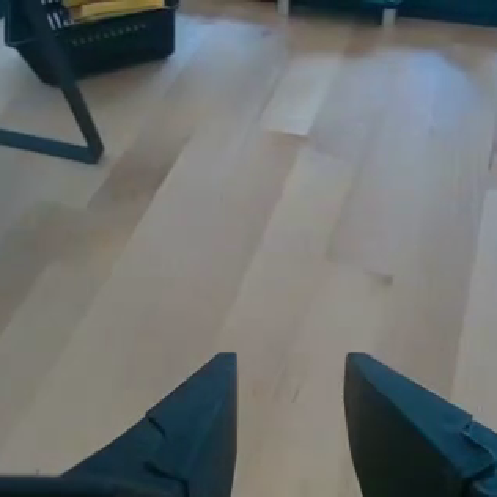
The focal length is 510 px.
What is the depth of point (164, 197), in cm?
39.3
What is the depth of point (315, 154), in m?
0.403
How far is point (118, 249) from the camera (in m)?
0.369
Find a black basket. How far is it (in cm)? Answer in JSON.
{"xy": [109, 44], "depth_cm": 46.1}
